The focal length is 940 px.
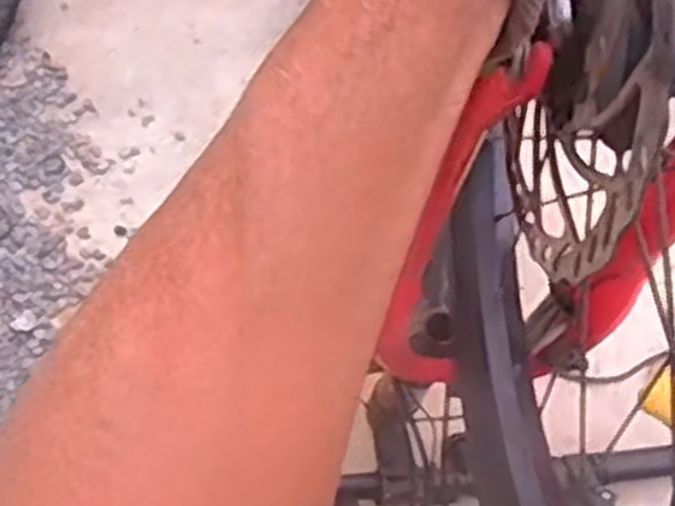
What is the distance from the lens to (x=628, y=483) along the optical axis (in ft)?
2.942

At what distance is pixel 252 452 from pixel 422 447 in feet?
1.958

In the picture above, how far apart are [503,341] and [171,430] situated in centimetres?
36.2

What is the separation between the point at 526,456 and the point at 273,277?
329 mm

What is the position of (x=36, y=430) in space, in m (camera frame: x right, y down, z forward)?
(-0.067, 0.040, 0.203)

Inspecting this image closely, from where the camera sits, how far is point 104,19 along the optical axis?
1.186m

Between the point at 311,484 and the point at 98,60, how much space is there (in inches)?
40.37

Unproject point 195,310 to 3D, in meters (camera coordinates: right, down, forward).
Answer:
(-0.032, 0.013, 0.205)

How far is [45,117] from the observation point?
3.657ft

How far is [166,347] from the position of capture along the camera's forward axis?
204 millimetres

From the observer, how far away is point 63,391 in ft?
0.674

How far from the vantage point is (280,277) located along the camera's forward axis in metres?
0.205

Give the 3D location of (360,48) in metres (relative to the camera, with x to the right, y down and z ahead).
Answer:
(0.004, -0.045, 0.207)

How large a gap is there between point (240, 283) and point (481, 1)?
0.084m

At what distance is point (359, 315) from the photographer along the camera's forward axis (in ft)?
0.716

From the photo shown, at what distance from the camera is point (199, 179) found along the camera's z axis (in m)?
0.212

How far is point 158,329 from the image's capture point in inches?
8.10
